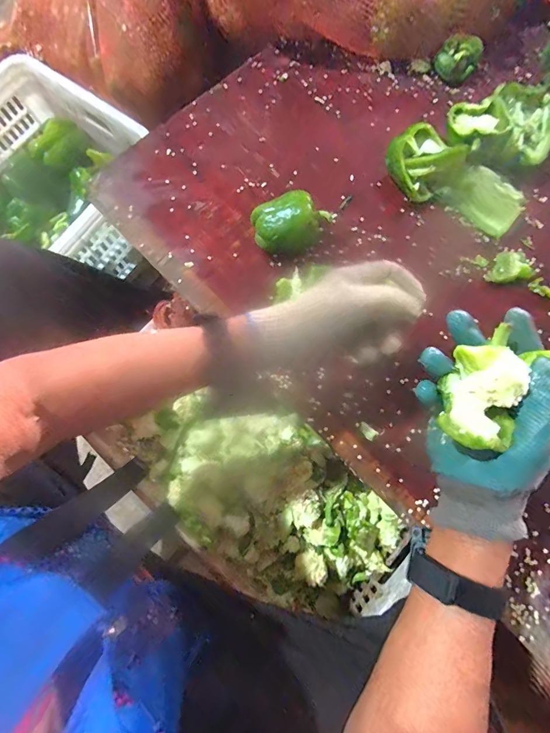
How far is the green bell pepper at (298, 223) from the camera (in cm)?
46.1
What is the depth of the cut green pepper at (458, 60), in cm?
53.7
